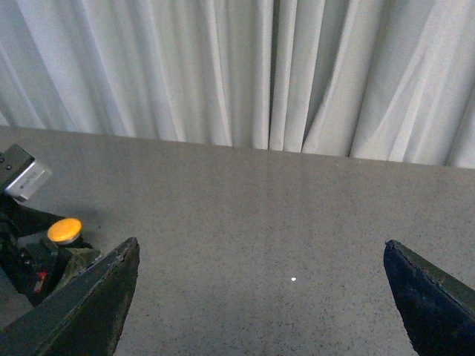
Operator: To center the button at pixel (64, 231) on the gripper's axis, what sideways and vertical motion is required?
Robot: 21.7 centimeters to the left / 15.8 centimeters down.
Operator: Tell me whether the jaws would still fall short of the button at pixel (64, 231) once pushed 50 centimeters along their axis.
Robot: no
